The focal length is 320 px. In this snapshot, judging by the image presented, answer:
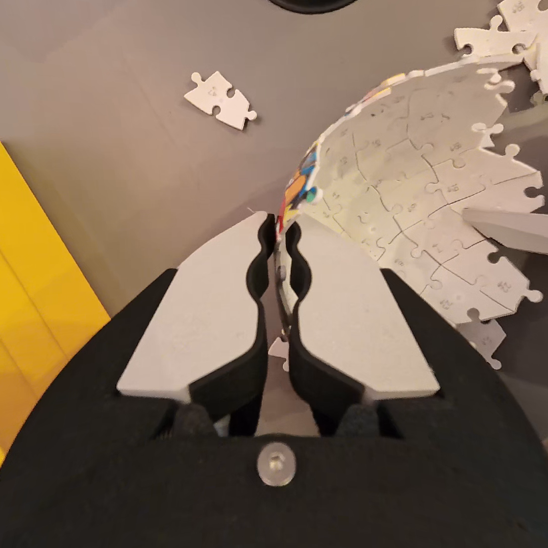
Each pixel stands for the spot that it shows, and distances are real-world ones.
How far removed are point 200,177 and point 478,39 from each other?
17.5cm

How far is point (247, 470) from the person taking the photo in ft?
0.171

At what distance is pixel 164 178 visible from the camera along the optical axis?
0.200 metres

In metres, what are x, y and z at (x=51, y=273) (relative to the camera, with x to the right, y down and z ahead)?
(-0.128, -0.002, 0.190)

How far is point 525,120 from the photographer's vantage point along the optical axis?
6.57 inches

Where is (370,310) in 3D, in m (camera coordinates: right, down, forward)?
(0.024, 0.008, 0.081)

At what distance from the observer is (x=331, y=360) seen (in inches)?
2.78

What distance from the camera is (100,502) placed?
4.9cm

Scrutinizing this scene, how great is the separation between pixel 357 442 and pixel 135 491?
0.110ft

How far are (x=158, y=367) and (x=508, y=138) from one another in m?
0.208

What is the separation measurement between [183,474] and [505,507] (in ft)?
0.150

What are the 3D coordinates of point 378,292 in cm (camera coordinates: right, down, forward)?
(2.8, 0.4, 8.6)

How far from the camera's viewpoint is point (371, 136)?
131mm

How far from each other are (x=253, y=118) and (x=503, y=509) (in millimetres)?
188

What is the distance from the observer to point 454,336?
0.075 metres

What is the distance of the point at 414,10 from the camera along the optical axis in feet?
0.534

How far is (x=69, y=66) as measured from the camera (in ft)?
0.634
